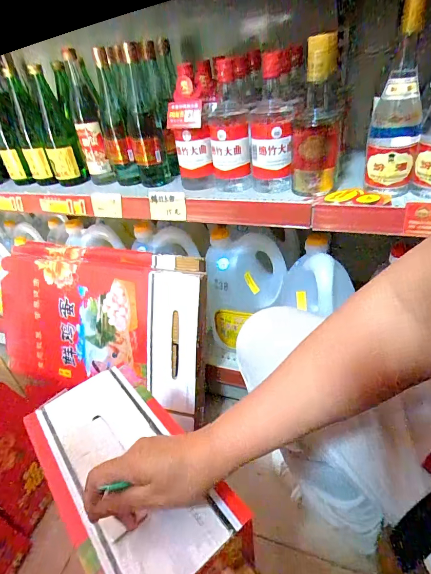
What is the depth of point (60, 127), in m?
0.738
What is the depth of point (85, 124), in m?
0.727
